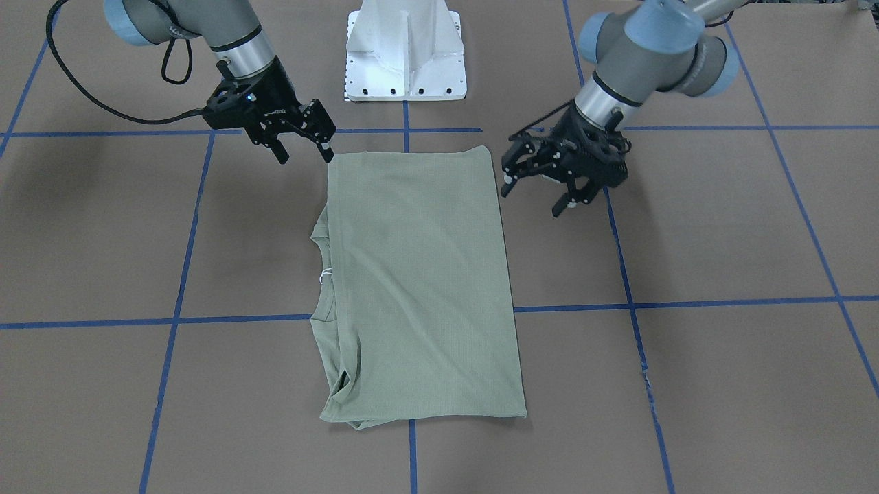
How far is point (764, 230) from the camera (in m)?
0.936
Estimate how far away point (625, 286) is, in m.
0.877
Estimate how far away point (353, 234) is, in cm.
87.9
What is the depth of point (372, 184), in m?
0.924
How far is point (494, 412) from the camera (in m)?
0.749
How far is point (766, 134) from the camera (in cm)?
104.2
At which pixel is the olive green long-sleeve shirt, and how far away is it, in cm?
(413, 311), 81.4 cm
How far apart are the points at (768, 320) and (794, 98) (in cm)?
57.2
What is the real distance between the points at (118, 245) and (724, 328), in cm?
110.0
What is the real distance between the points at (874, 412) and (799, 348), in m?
0.142
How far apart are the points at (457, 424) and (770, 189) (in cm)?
79.7
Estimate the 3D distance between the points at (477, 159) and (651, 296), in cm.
41.8
